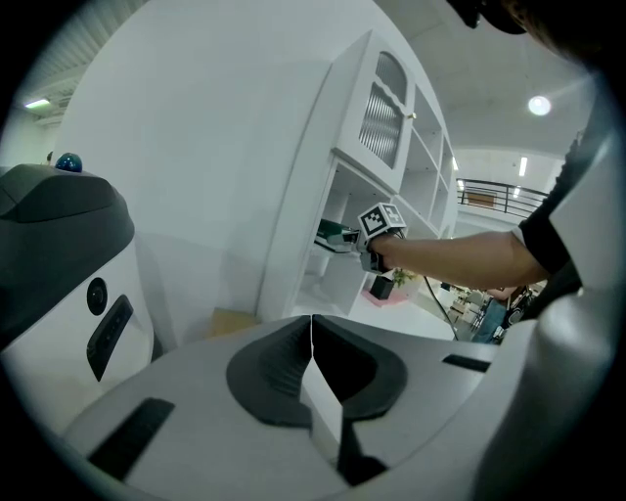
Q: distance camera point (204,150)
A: 368 millimetres
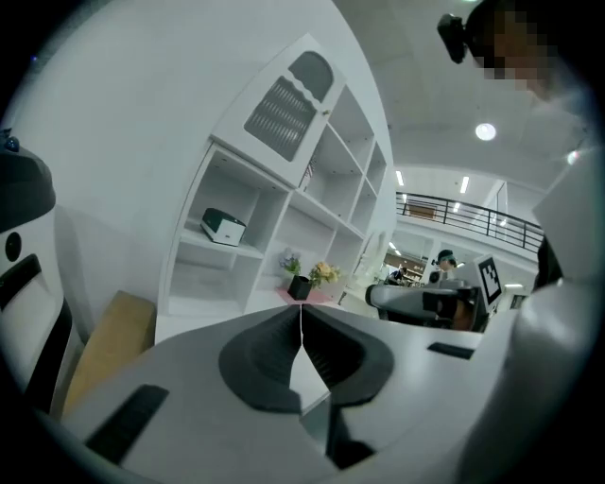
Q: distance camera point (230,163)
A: 362 millimetres
